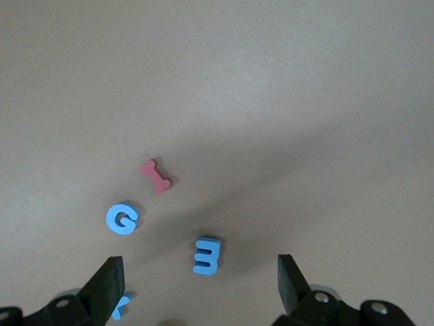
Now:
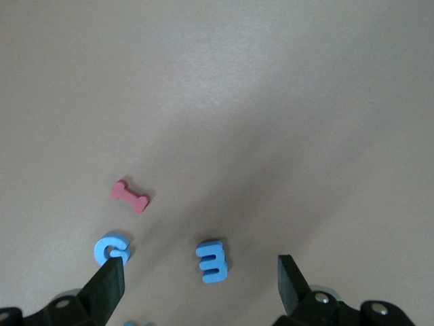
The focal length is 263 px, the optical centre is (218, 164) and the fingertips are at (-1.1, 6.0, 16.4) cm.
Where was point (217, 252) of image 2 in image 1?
[214, 248]
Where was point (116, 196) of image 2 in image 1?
[144, 172]
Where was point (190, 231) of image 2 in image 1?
[196, 225]
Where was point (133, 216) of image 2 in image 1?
[152, 193]
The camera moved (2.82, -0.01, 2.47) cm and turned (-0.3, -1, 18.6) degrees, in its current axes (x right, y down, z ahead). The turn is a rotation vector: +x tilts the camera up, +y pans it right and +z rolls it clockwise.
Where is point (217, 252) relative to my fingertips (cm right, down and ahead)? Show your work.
Match in image 1: (214, 248)
Lens distortion: small
With the camera's turn undone = (214, 248) rotated by (0.3, 1, -18.6) degrees = (245, 243)
Disparity in x = 245 - 217 = 28 px
Pixels from centre = 245 - 218 = 27 px
Depth = (focal length * move right - pixels from centre * move ahead) / disparity = (263 * 2.82 - 27 * 2.47) / 28 = (741.66 - 66.69) / 28 = 674.97 / 28 = 24.1 cm
Right of the camera = (x - centre x) * depth / focal length = (217 - 218) * 24.1 / 263 = -0.1 cm
Down from the camera = (y - centre y) * depth / focal length = (252 - 164) * 24.1 / 263 = 8.1 cm
From the fingertips = (right, down, depth) - fingertips = (-0.1, 8.1, 24.1) - (-1.1, 6.0, 16.4) = (1.0, 2.1, 7.7) cm
Is that point where the fingertips would close? no
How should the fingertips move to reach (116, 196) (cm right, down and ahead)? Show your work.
Match in image 1: (144, 172)
Lens distortion: small
With the camera's turn undone = (144, 172) rotated by (0.3, 1, -18.6) degrees = (155, 193)
Disparity in x = 155 - 116 = 39 px
Pixels from centre = 155 - 218 = -63 px
Depth = (focal length * move right - pixels from centre * move ahead) / disparity = (263 * 2.82 - (-63) * 2.47) / 39 = (741.66 - (-155.61)) / 39 = 897.27 / 39 = 23.0 cm
Right of the camera = (x - centre x) * depth / focal length = (116 - 218) * 23.0 / 263 = -8.9 cm
Down from the camera = (y - centre y) * depth / focal length = (196 - 164) * 23.0 / 263 = 2.8 cm
From the fingertips = (right, down, depth) - fingertips = (-8.9, 2.8, 23.0) - (-1.1, 6.0, 16.4) = (-7.8, -3.2, 6.6) cm
Is that point where the fingertips would close? no
